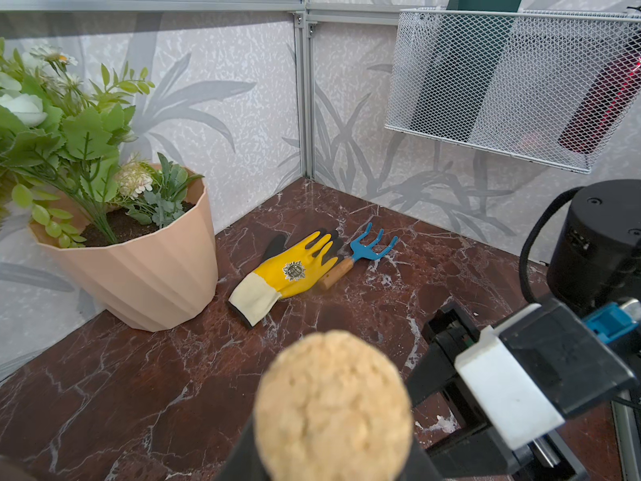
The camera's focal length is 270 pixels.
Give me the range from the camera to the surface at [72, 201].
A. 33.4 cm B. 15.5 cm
A
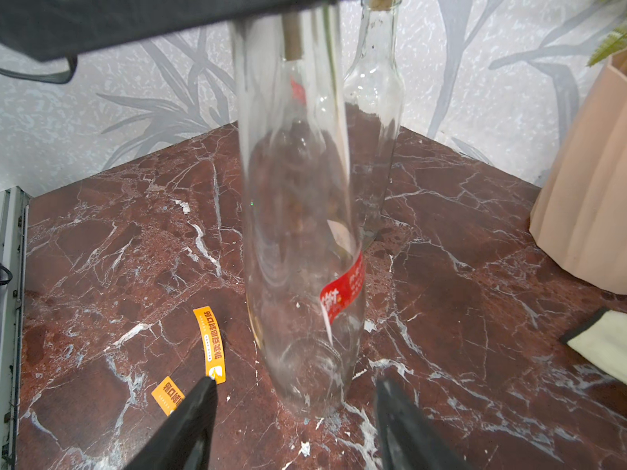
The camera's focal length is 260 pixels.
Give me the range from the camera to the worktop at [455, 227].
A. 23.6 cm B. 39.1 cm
B
